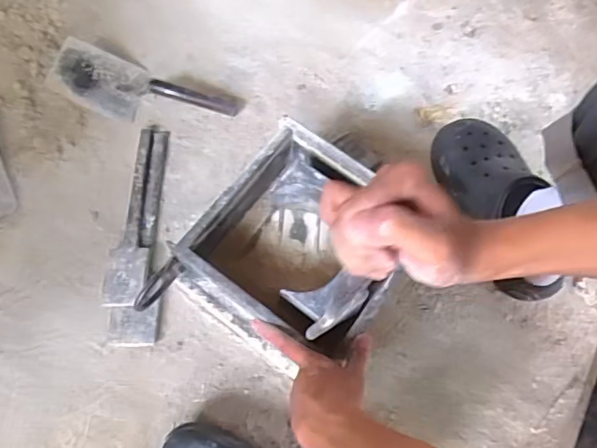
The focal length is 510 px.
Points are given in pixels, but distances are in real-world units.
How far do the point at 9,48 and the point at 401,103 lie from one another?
2.095 ft

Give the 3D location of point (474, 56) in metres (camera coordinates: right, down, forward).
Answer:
(0.296, -0.284, 0.864)

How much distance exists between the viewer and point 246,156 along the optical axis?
785mm

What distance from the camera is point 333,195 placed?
0.369 metres

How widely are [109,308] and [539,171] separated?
0.660 m

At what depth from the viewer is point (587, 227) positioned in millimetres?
325

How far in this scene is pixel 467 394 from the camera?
656 millimetres

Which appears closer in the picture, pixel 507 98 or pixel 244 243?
pixel 244 243

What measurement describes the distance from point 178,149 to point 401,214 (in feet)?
1.862

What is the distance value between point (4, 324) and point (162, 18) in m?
0.550

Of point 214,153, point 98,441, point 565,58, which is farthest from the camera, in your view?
point 565,58

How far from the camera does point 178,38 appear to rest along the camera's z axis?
0.865 meters

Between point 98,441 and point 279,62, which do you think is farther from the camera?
point 279,62

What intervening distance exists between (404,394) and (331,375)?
0.211m

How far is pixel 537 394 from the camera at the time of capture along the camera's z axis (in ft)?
2.144

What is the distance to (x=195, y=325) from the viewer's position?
27.02 inches

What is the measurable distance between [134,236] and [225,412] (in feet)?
0.882

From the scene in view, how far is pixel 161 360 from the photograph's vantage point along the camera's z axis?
0.667 metres

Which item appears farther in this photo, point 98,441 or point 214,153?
point 214,153

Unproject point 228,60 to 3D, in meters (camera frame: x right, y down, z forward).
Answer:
(-0.116, -0.271, 0.849)

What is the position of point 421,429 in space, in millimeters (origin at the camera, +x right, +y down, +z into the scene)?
(156, 259, 646)

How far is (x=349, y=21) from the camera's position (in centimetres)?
87.9

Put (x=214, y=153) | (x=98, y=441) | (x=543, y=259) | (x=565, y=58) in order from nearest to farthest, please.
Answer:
(x=543, y=259), (x=98, y=441), (x=214, y=153), (x=565, y=58)
